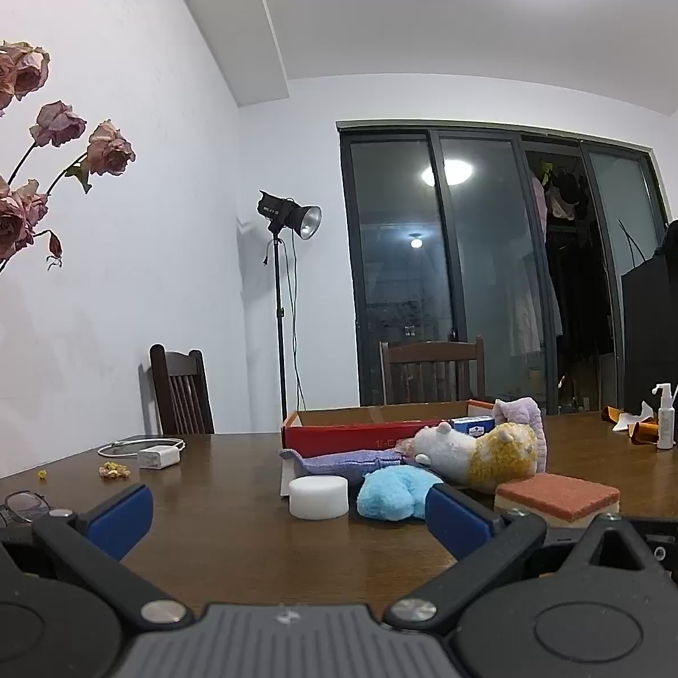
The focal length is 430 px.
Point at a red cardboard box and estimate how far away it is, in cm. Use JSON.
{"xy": [350, 433], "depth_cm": 53.0}
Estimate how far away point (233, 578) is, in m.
0.281
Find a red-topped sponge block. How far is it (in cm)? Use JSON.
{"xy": [559, 499], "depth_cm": 28.0}
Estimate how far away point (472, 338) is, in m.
2.290
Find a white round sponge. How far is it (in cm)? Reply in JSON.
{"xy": [318, 497], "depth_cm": 39.1}
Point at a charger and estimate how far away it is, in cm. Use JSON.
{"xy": [158, 457], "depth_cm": 63.8}
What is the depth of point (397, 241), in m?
2.330
